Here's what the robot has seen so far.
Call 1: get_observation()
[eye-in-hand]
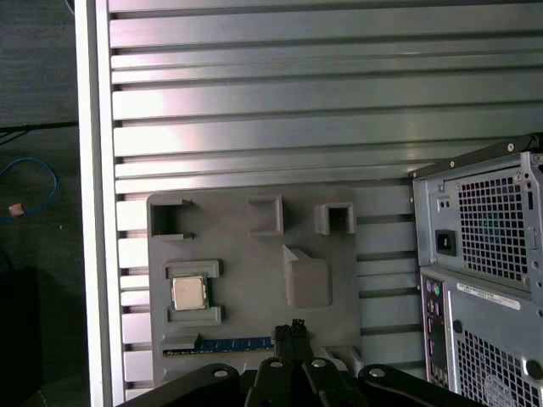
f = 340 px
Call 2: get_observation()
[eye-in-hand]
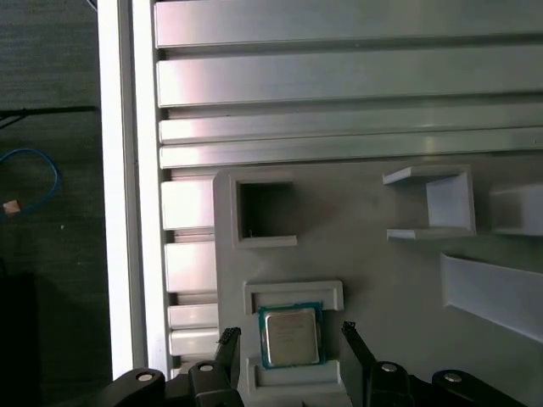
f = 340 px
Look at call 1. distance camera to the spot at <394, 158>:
36.6 cm
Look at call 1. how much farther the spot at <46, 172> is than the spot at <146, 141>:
84.5 cm
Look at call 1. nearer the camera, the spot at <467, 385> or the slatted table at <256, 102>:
the spot at <467, 385>
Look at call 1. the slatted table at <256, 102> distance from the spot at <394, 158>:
16.3 cm
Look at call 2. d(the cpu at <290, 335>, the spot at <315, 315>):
1.9 cm
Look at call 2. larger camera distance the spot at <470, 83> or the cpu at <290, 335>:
the spot at <470, 83>
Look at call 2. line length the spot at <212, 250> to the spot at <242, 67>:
12.1 cm
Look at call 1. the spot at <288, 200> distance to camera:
35.6 cm
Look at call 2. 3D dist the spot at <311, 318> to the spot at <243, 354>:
4.9 cm
